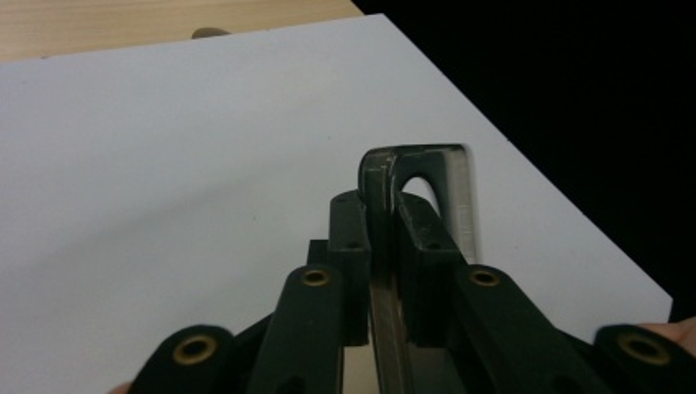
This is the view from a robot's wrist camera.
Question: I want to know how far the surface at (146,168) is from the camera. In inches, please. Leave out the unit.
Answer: 9.8

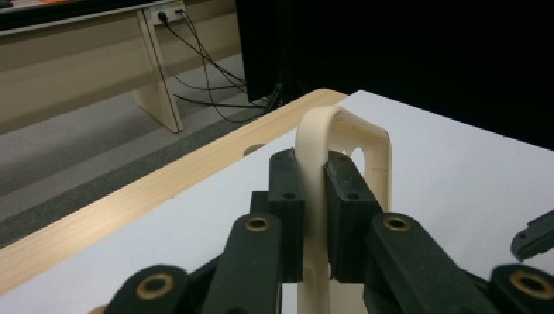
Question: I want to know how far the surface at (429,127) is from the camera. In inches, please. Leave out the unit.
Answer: 18.2

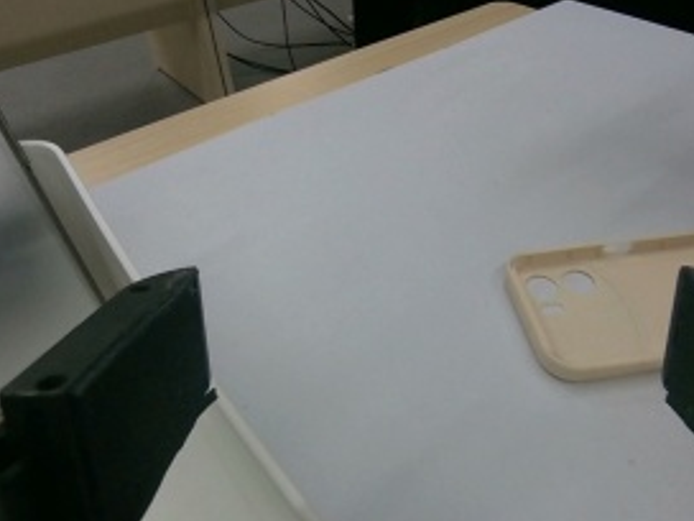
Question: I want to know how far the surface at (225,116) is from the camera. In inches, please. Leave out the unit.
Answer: 19.9

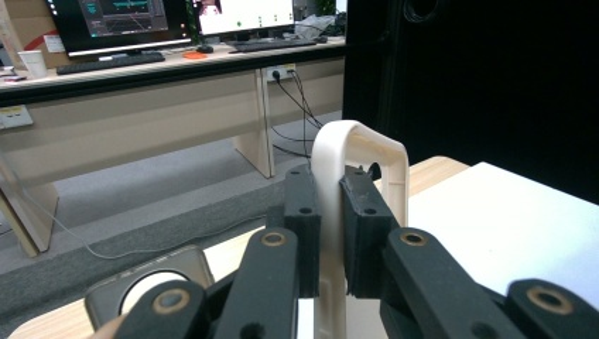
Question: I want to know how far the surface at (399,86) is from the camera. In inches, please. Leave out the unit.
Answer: 54.8

